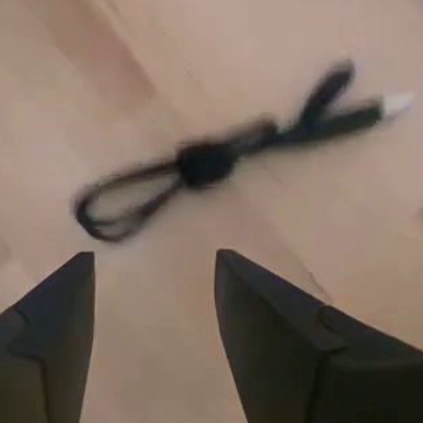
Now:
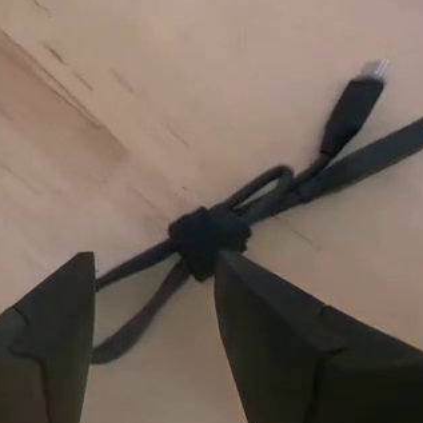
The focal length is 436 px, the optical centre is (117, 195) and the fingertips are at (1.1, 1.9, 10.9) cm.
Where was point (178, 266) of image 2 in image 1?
[177, 181]
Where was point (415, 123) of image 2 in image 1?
[369, 110]
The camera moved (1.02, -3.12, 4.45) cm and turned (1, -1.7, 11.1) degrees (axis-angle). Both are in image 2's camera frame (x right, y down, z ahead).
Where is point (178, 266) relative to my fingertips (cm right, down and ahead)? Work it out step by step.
Match in image 1: (177, 181)
Lens distortion: small
Without the rotation = (177, 181) rotated by (-1, 1.7, -11.1) degrees = (187, 176)
Parallax in y = 176 - 266 = -90 px
Pixels from centre = 176 - 195 = -19 px
Depth = (focal length * move down - pixels from centre * move ahead) / parallax = (436 * (-3.12) - (-19) * 4.45) / (-90) = (-1360.32 - (-84.55)) / (-90) = -1275.77 / (-90) = 14.2 cm
Right of the camera = (x - centre x) * depth / focal length = (178 - 117) * 14.2 / 436 = 2.0 cm
Down from the camera = (y - centre y) * depth / focal length = (266 - 195) * 14.2 / 436 = 2.3 cm
From the fingertips = (right, down, depth) - fingertips = (2.0, 2.3, 14.2) - (1.1, 1.9, 10.9) = (0.9, 0.4, 3.3) cm
If I closed now, would that point be between the fingertips? no
